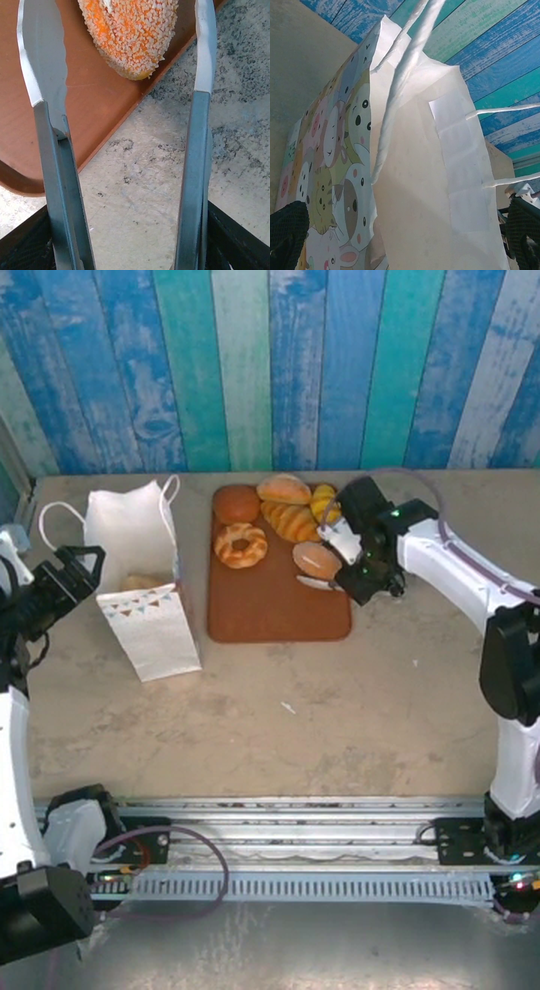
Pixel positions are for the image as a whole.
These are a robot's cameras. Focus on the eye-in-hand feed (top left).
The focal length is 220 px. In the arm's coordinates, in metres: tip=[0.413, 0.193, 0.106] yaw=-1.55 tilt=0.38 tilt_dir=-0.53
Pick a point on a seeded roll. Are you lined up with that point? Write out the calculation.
Seeded roll: pixel (131, 34)
Going straight down, the gripper lands at: (106, 156)
Offset right in the image ≈ 0.012 m
Offset up in the image ≈ 0.084 m
Image right, in the arm's axes = (cos(yaw), sin(yaw)) = (cos(-1.55), sin(-1.55)) = (0.021, -1.000)
Image up, in the arm's axes = (-sin(yaw), cos(yaw)) = (1.000, 0.021)
Move = offset right × image right + offset up × image up = 0.012 × (0.021, -1.000) + 0.084 × (1.000, 0.021) = (0.084, -0.010) m
Target = tip + move = (0.413, 0.193) + (0.084, -0.010) = (0.497, 0.183) m
Distance to move = √(0.084² + (-0.010)²) = 0.085 m
Lined up (within 0.02 m)? 0.085 ≥ 0.02, so no
